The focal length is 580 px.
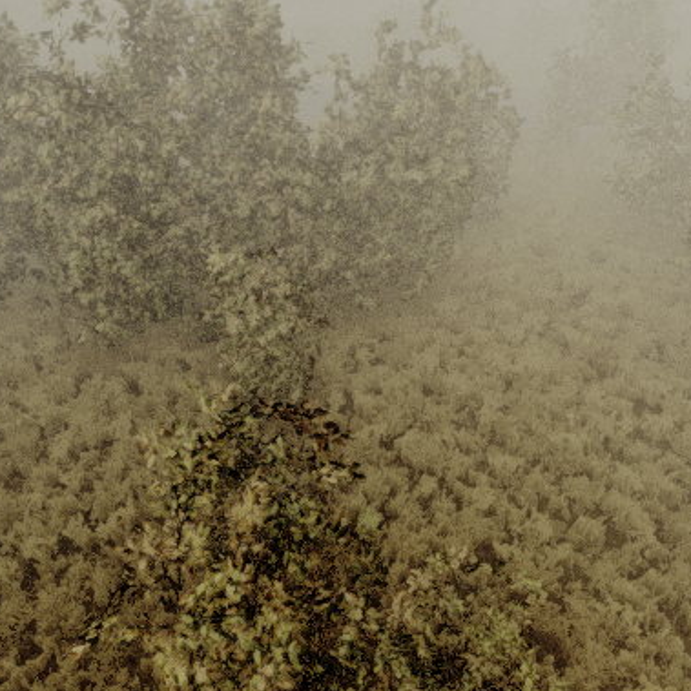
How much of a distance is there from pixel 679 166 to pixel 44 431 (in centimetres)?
1622

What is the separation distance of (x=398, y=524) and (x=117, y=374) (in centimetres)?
675

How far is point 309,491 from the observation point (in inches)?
367

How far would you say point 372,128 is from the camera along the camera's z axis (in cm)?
1215

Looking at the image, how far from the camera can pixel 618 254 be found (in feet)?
47.6

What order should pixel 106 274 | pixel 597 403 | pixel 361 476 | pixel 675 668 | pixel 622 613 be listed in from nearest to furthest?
pixel 361 476 < pixel 675 668 < pixel 622 613 < pixel 597 403 < pixel 106 274

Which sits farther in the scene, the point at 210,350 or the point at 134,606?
the point at 210,350

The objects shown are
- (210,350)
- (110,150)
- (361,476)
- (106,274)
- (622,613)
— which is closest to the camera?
(361,476)

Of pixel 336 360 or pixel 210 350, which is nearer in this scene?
pixel 336 360

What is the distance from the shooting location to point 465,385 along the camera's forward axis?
425 inches

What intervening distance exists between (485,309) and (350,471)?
31.6ft

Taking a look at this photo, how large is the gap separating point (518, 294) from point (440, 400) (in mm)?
4200

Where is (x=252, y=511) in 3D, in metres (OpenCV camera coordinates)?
(-0.58, 1.03, 3.65)

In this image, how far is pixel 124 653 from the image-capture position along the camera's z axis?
7314mm

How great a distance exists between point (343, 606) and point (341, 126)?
1021 centimetres

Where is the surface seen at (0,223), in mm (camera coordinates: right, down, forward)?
(-7460, -2652, 12764)

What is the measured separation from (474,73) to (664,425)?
751 cm

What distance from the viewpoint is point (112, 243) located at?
33.9 feet

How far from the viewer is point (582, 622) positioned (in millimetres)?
6663

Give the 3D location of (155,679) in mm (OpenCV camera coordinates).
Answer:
(-2220, 3914, 6876)

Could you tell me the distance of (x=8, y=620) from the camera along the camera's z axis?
724 cm

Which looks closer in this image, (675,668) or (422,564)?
(675,668)

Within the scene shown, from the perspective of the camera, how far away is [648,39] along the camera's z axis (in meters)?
19.6
